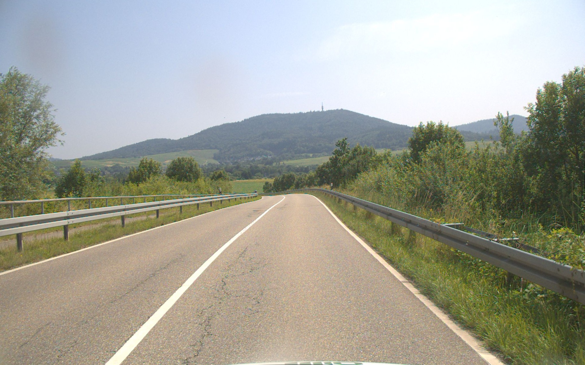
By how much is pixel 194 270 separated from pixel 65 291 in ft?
6.54

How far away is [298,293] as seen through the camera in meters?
6.28

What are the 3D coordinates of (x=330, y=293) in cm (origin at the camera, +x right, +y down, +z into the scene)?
(44, 142, 641)

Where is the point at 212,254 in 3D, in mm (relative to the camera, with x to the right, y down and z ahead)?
(-1653, 1384, 9569)

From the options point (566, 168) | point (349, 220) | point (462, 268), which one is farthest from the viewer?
point (349, 220)

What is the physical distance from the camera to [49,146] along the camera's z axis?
1086 inches

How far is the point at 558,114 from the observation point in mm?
12074

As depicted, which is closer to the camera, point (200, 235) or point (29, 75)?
point (200, 235)

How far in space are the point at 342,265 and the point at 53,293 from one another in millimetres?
4412

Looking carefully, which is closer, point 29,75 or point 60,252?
point 60,252

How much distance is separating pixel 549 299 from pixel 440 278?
5.04 feet

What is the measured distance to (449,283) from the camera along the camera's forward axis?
19.5 ft

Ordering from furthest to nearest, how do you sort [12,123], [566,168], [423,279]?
[12,123], [566,168], [423,279]

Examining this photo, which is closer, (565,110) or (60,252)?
(60,252)

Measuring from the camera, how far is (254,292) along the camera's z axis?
647cm

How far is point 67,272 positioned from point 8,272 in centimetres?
96

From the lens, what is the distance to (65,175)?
98.5ft

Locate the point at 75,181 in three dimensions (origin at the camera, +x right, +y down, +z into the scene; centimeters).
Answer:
(-1353, 10, 2998)

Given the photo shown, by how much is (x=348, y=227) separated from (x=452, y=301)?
8988 mm

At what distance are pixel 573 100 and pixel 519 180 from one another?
2.43m

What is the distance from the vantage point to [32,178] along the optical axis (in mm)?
26562

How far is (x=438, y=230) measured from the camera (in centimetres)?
847

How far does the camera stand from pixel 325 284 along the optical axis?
684 cm
